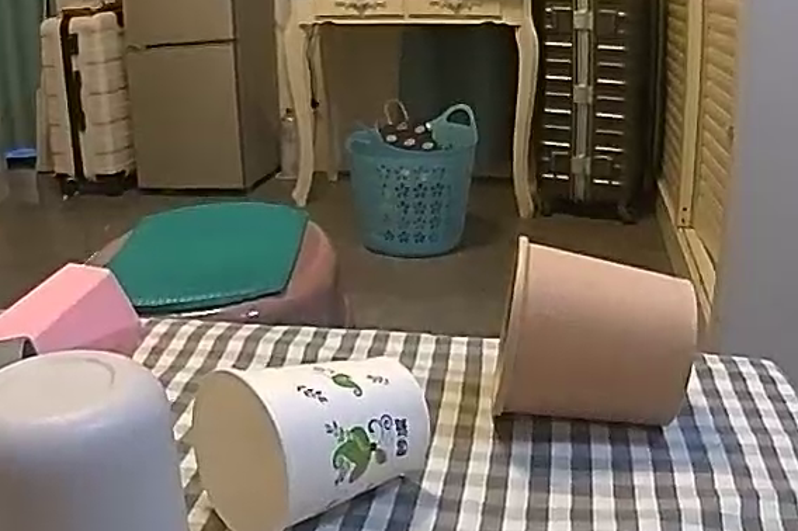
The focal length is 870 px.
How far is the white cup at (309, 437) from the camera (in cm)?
34.1
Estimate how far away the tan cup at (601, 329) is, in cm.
40.7
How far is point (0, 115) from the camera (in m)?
3.368
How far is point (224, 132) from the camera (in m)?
2.779
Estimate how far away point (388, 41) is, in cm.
269.4
